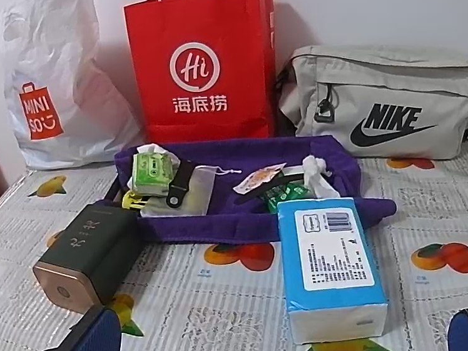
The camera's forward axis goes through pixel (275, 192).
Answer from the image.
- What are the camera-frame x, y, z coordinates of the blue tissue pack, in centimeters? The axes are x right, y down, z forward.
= (4.5, 6.4, 35.8)
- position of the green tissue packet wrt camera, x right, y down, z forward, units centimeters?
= (-18.1, -3.9, 50.1)
